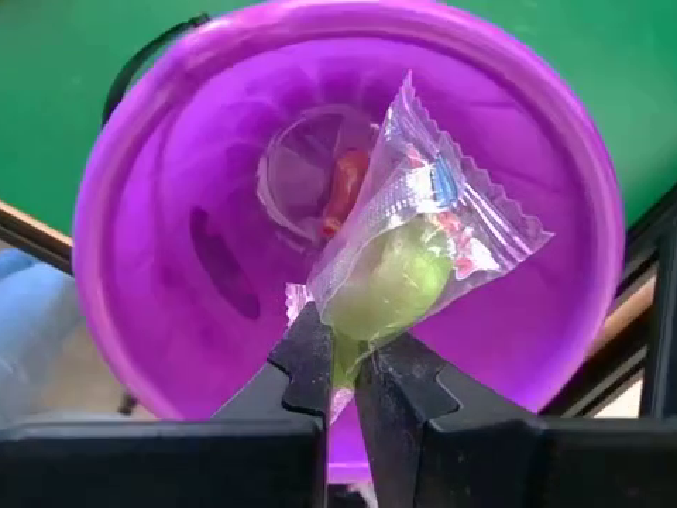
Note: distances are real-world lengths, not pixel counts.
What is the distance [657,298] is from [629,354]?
0.073 m

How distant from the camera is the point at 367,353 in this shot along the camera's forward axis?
0.086 metres

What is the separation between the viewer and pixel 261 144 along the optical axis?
24.8cm

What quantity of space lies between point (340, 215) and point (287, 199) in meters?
0.032

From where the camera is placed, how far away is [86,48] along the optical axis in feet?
0.748

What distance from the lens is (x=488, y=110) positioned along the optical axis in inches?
5.84

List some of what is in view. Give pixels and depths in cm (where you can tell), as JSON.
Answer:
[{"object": "pale clear-greenish candy", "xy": [402, 263]}, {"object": "open purple basket", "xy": [169, 239], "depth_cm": 18.3}, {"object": "wrapper", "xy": [340, 336], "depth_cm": 9.0}]

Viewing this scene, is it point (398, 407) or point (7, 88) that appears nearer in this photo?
point (398, 407)

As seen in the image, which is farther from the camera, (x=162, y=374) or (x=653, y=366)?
(x=653, y=366)

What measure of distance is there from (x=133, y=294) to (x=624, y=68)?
0.847ft

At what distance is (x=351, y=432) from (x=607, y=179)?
127 mm

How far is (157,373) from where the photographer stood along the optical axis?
16.1 centimetres

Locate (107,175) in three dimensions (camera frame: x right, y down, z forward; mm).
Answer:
(-64, -22, 123)

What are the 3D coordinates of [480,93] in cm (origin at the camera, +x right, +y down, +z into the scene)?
(4.3, -4.9, 14.2)

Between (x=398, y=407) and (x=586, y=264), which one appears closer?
(x=398, y=407)

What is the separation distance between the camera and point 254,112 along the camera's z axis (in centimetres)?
22.9

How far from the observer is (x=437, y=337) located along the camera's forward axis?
202 millimetres

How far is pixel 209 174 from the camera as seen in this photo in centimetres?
21.2
